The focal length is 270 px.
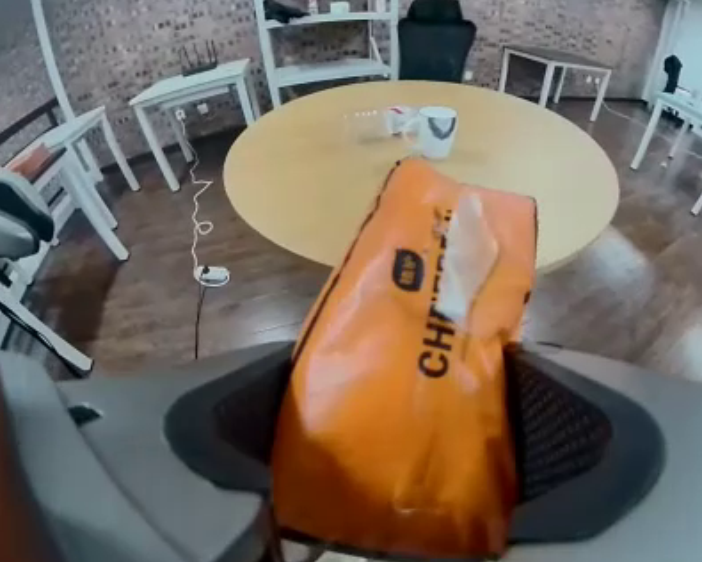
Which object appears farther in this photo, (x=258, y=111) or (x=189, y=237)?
(x=258, y=111)

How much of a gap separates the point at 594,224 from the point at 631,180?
7.466ft

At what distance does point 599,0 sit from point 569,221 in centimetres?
462.5

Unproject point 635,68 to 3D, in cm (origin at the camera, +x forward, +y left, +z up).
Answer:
(203.0, -491.8, 343.0)

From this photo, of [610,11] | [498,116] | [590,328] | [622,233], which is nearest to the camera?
[498,116]

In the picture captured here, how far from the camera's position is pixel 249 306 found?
1.24m

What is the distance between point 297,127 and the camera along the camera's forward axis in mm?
645

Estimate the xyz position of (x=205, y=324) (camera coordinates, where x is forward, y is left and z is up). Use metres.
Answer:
(1.208, 0.657, -0.215)

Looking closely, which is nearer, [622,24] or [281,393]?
[281,393]

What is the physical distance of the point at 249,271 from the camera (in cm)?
135.7

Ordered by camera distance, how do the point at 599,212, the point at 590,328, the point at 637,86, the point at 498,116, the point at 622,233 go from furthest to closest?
the point at 637,86 → the point at 622,233 → the point at 590,328 → the point at 498,116 → the point at 599,212

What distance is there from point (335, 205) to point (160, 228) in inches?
70.40

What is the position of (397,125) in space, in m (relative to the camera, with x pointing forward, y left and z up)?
(0.530, -0.097, 0.349)

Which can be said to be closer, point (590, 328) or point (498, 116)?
point (498, 116)

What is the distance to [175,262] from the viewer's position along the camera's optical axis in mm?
1463

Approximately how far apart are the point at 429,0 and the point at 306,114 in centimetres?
131.1

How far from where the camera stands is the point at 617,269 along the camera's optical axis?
39.56 inches

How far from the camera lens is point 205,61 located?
5.907 feet

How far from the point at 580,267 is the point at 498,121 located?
98.8 centimetres

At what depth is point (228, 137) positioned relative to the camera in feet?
8.02

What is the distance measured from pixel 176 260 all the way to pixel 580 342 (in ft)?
6.68

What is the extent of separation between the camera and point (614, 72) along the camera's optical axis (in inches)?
83.83

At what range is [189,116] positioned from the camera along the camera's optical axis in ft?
7.18
